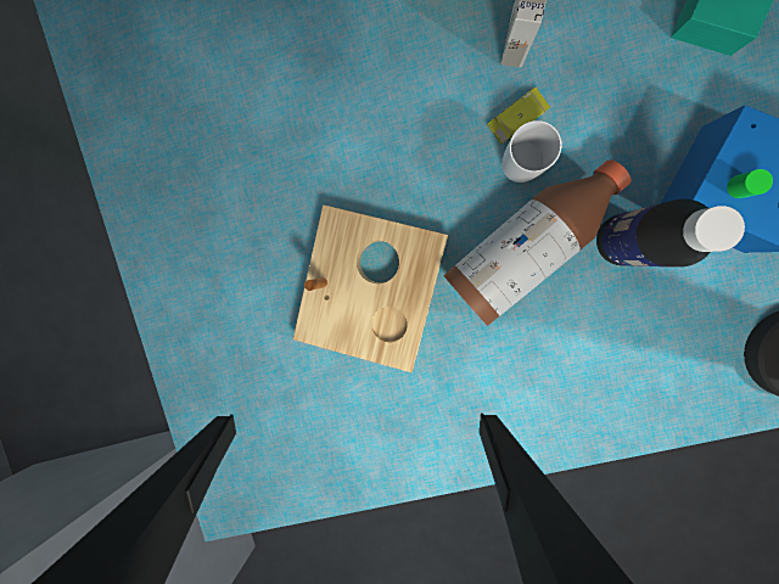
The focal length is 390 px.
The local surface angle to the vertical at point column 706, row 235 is 90 deg.
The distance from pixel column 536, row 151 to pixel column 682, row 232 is 162 mm.
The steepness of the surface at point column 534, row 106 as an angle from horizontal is 1 deg.
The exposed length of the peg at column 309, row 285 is 43 mm.
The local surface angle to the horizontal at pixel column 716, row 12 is 0 deg.
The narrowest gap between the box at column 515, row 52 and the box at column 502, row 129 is 25 mm.
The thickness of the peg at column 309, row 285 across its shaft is 10 mm.
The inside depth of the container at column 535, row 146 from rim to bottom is 50 mm.
